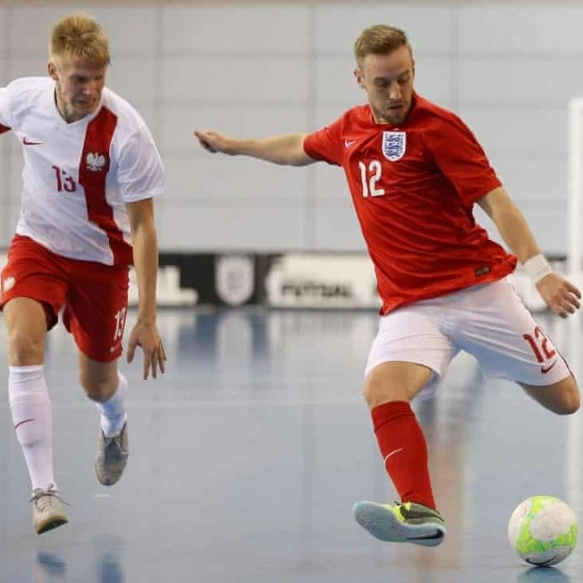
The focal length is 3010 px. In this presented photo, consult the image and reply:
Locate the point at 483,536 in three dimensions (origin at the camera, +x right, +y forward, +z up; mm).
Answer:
(554, 8680, -706)

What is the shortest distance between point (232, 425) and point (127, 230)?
13.8 ft

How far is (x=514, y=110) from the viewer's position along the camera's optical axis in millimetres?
34094

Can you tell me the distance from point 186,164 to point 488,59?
3.72m

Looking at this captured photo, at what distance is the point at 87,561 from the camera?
26.2 feet

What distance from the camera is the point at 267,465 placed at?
11.4 metres

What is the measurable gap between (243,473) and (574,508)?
198 centimetres

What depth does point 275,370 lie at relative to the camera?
62.4 feet

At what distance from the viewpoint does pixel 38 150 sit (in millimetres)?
9266

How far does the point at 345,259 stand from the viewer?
32.2 m

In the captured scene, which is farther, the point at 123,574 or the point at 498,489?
the point at 498,489

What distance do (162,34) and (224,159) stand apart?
5.25 ft

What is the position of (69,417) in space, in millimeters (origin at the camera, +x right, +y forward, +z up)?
(-1065, 14422, -606)

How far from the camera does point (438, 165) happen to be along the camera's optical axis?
8.19 metres

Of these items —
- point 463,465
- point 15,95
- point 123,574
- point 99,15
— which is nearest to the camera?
point 123,574

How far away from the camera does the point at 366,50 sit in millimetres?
8070

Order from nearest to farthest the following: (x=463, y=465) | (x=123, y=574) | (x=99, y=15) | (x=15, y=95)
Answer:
(x=123, y=574) < (x=15, y=95) < (x=463, y=465) < (x=99, y=15)

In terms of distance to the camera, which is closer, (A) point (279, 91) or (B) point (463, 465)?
(B) point (463, 465)

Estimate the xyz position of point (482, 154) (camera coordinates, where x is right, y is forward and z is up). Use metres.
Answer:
(0.52, 8.23, 0.37)

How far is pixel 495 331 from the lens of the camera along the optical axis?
8.36 meters

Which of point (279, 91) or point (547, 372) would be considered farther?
point (279, 91)

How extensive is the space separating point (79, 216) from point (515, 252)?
6.71 ft

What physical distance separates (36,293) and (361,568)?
5.88ft
